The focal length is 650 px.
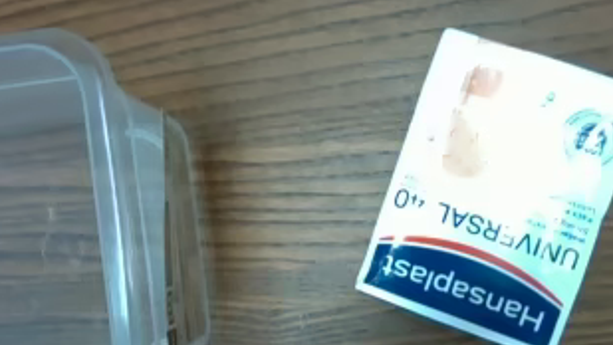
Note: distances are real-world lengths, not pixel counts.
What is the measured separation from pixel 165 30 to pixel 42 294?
136 millimetres

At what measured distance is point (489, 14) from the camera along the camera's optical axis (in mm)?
278

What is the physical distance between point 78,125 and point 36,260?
0.217 feet

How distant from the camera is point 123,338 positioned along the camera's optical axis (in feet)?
0.65

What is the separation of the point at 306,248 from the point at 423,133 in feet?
0.25

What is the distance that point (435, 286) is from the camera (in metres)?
0.24

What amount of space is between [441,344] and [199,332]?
0.10 m

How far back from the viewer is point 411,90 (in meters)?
0.28

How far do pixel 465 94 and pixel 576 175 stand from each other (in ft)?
0.17

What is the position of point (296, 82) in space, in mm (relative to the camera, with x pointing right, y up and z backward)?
(-4, 40, -292)

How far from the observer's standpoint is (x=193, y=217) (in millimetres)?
285

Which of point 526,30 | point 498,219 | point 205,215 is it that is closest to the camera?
point 498,219

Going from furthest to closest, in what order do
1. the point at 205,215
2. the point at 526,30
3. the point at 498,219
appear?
the point at 205,215 > the point at 526,30 > the point at 498,219

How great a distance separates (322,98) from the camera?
0.29 metres

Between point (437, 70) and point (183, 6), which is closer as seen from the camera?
point (437, 70)

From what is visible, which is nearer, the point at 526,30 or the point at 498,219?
the point at 498,219

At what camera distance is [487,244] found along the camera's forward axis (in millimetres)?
237

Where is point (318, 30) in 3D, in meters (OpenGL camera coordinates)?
(0.006, 0.062, -0.292)

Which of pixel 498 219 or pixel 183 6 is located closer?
pixel 498 219

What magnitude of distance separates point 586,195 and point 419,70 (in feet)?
0.30

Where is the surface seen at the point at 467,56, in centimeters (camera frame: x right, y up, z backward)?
(6.1, 4.4, -24.5)

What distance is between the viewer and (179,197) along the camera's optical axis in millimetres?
265

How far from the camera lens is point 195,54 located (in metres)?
0.30
